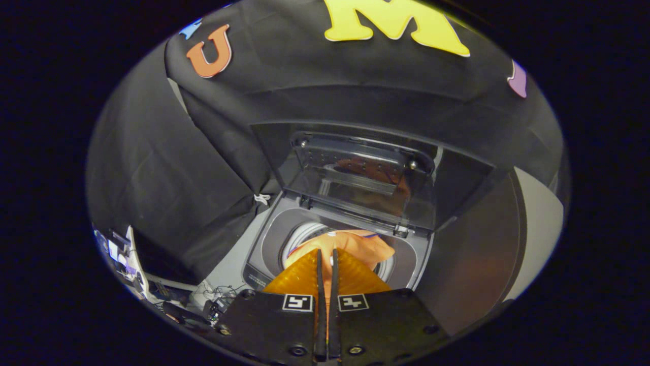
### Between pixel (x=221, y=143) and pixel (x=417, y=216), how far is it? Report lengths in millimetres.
Straight line: 1001 mm.

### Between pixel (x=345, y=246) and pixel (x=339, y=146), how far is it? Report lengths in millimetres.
Straight line: 134 mm.

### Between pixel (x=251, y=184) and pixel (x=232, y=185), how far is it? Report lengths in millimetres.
Straight line: 147 mm.

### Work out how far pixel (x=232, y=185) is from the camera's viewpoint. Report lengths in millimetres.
It's 987 mm away.

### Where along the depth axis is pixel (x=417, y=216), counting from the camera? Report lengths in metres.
Estimated at 0.251 m.

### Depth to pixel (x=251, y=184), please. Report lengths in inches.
Looks like 43.0 in.

